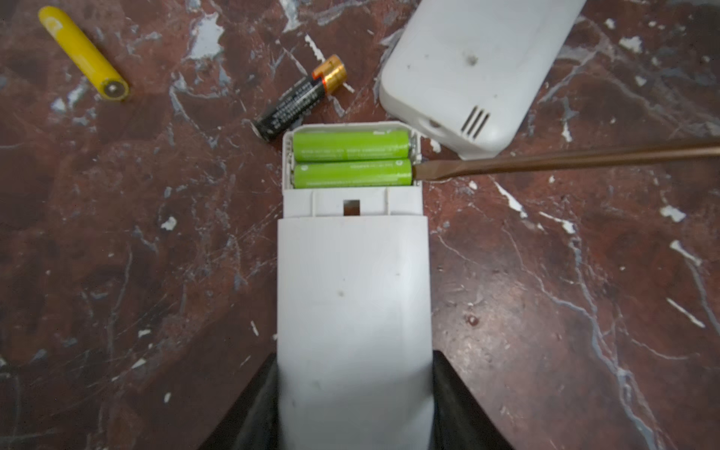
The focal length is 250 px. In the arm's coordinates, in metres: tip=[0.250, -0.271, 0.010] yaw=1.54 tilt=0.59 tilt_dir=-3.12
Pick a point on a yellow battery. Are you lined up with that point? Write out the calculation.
Yellow battery: at (108, 83)
Going straight down, the gripper lands at: (356, 370)
Error right in the image ≈ -0.102 m
Error up in the image ≈ 0.107 m
Image right, in the arm's axes = (cos(yaw), sin(yaw)) = (cos(1.54), sin(1.54)) = (0.031, 1.000)
Image up, in the arm's axes = (-sin(yaw), cos(yaw)) = (-1.000, 0.031)
Move = error right * image right + error up * image up = -0.102 * (0.031, 1.000) + 0.107 * (-1.000, 0.031) = (-0.110, -0.099) m
Goal = tip + move = (0.250, -0.271) + (-0.110, -0.099) = (0.140, -0.370) m
Distance to move = sqrt((-0.110)^2 + (-0.099)^2) = 0.148 m
Lined up (within 0.02 m)? 0.148 >= 0.02, so no
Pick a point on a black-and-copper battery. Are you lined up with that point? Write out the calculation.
Black-and-copper battery: at (328, 75)
Going straight down, the gripper lands at: (356, 370)
Error right in the image ≈ -0.010 m
Error up in the image ≈ 0.106 m
Image right, in the arm's axes = (cos(yaw), sin(yaw)) = (cos(1.54), sin(1.54)) = (0.031, 1.000)
Image up, in the arm's axes = (-sin(yaw), cos(yaw)) = (-1.000, 0.031)
Move = error right * image right + error up * image up = -0.010 * (0.031, 1.000) + 0.106 * (-1.000, 0.031) = (-0.106, -0.007) m
Goal = tip + move = (0.250, -0.271) + (-0.106, -0.007) = (0.144, -0.278) m
Distance to move = sqrt((-0.106)^2 + (-0.007)^2) = 0.106 m
Lined up (within 0.02 m)? 0.106 >= 0.02, so no
